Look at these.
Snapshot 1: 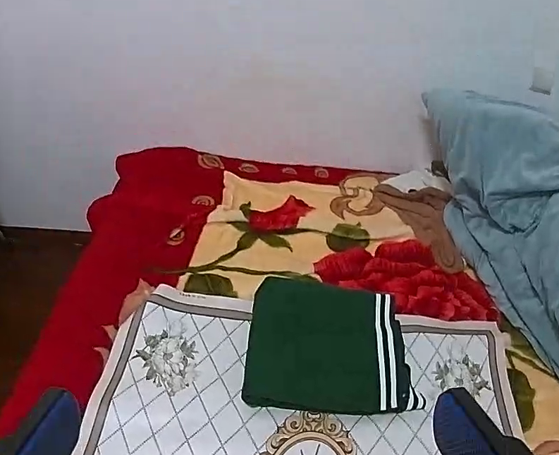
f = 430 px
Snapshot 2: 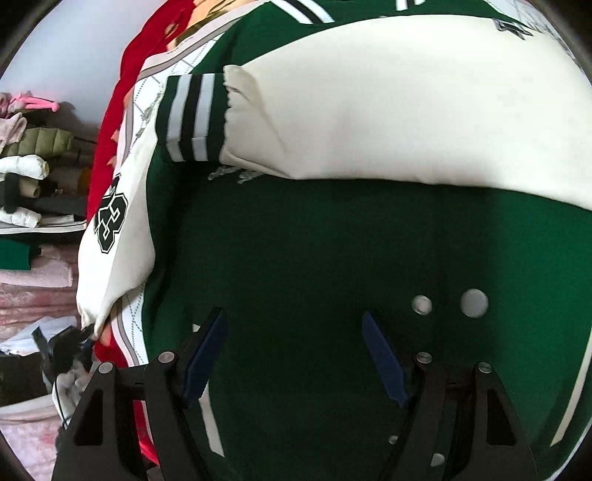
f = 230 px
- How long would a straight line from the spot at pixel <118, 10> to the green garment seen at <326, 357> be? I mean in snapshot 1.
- 1.111 meters
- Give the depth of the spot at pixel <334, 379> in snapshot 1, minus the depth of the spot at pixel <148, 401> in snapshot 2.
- 0.738 meters
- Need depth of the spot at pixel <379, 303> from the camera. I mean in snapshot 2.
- 0.110 meters
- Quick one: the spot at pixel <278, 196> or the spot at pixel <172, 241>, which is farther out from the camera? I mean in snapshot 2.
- the spot at pixel <172, 241>
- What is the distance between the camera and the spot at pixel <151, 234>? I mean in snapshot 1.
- 1.098 meters
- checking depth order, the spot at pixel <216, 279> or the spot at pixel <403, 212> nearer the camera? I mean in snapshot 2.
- the spot at pixel <403, 212>
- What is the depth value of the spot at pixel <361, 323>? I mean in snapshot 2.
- 0.112 meters
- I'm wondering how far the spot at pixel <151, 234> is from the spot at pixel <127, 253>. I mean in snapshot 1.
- 0.093 meters
